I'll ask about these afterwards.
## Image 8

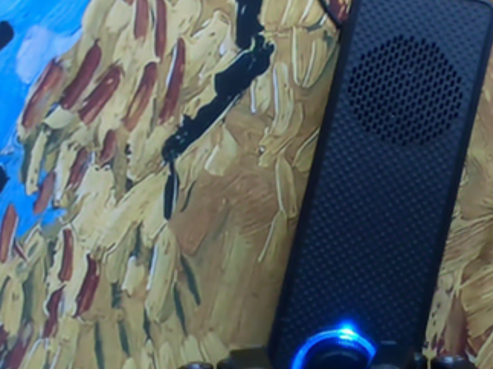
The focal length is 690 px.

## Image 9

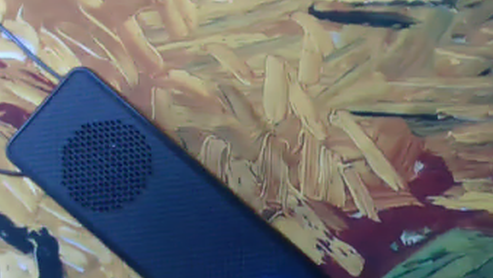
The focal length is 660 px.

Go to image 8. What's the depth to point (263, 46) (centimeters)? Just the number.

31.8

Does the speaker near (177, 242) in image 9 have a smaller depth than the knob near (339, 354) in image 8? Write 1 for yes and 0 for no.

0

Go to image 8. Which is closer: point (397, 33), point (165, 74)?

point (397, 33)

